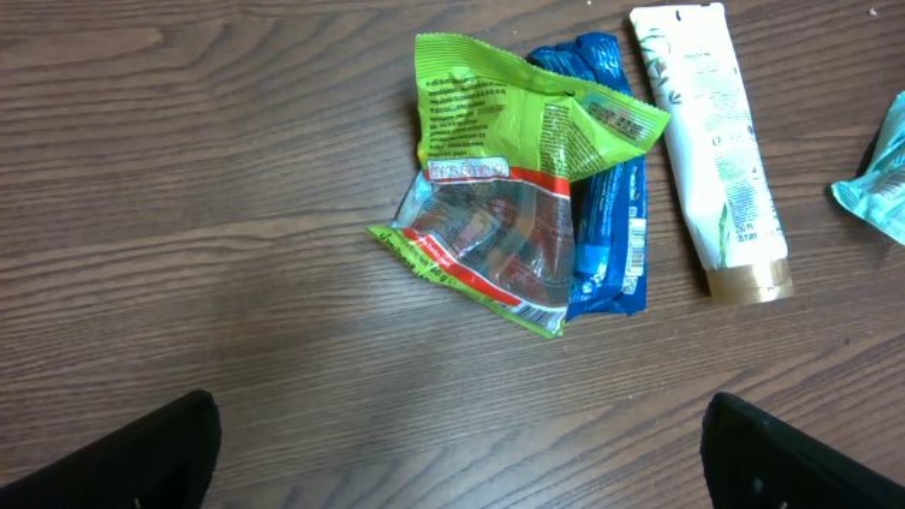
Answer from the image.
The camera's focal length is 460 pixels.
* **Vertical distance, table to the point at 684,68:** 0.9 inches
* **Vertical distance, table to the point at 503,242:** 1.1 inches
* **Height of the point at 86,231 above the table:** 0.0 inches
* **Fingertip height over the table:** 7.8 inches
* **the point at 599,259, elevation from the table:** 1.2 inches
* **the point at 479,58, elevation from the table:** 2.4 inches
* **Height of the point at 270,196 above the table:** 0.0 inches
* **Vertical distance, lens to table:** 11.6 inches
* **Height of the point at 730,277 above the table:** 1.3 inches
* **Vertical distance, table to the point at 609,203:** 1.5 inches
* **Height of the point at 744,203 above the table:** 1.5 inches
